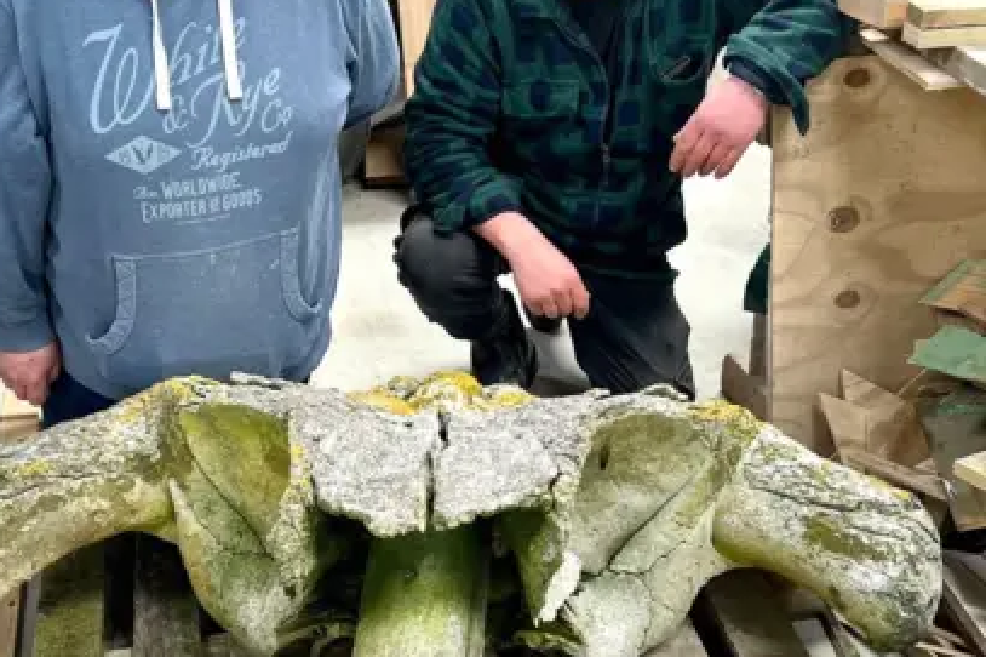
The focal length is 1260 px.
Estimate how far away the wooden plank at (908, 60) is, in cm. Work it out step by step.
Endpoints: (858, 32), (951, 90)
Real size ≈ 20.8 cm
Size in the image = √((951 - 858)² + (90 - 32)²) = 110 px
Distance = focal length · real size / size in the image = 1260 · 20.8 / 110 = 238.3 cm
